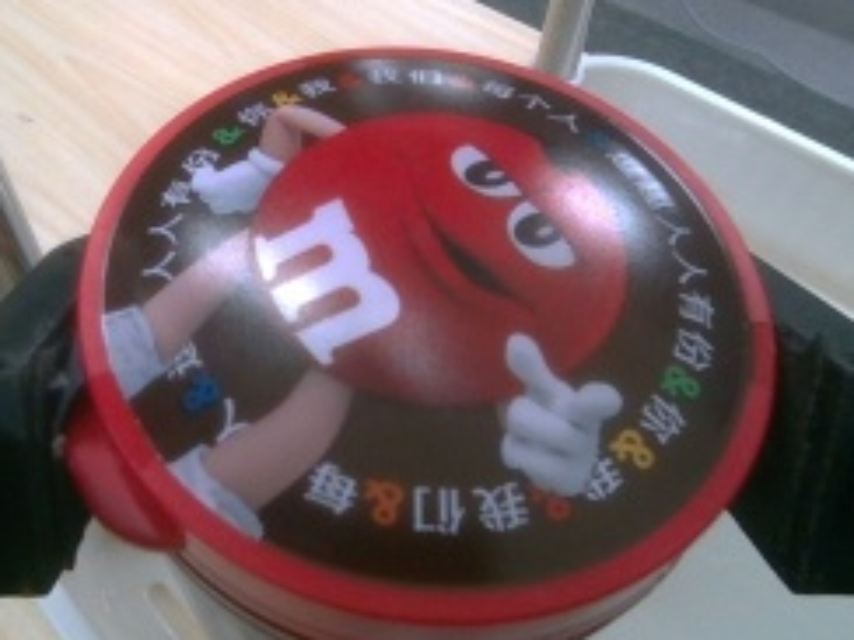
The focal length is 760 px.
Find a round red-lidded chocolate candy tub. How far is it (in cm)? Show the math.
Location: (428, 344)
Edges: (82, 344), (771, 344)
Size in the image = 771 − 82 = 689 px
Real size ≈ 6.6 cm
Depth = focal length × real size / size in the image = 760 × 6.6 / 689 = 7.3 cm
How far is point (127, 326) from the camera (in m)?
0.072
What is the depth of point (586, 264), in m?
0.078
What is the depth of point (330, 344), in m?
0.071
